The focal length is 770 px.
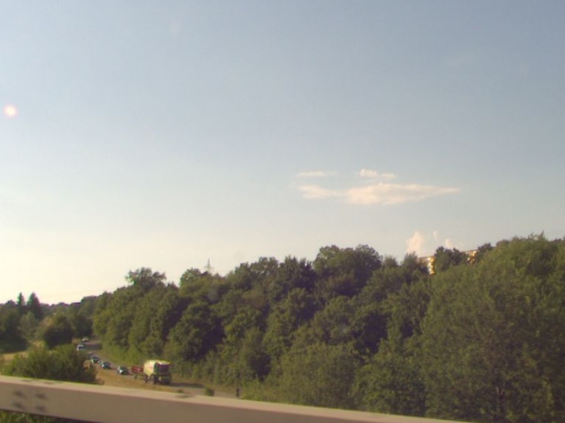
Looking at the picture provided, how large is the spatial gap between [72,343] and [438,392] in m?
45.1

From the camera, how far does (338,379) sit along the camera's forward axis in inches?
1710

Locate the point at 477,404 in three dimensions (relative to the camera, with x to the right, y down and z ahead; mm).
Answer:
(9394, 8920, 35989)

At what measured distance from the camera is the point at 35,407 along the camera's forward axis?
64.0m

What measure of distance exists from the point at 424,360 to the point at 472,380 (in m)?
8.45

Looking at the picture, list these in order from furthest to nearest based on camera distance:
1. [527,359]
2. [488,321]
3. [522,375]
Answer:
[522,375] > [488,321] > [527,359]

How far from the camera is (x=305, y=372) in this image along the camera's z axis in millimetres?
45575

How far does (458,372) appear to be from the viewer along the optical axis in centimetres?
2967

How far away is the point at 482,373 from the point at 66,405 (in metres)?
42.9

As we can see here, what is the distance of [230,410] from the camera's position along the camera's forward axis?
4710cm

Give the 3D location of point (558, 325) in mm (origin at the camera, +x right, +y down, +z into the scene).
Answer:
(11352, 4516, 30871)

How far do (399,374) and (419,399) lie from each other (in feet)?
4.36

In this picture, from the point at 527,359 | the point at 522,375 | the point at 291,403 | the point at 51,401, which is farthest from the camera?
the point at 51,401

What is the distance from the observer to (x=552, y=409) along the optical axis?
30053 mm

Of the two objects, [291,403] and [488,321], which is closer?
[488,321]

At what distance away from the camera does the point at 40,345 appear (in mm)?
66553

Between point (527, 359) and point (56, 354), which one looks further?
point (56, 354)

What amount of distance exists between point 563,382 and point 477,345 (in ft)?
11.5

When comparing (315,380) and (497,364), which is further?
(315,380)

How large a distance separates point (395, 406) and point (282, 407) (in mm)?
13585

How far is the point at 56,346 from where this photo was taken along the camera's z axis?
6960 cm

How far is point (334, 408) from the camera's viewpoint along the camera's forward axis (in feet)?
141

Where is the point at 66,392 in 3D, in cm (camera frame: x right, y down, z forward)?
(-1788, 1455, 6394)
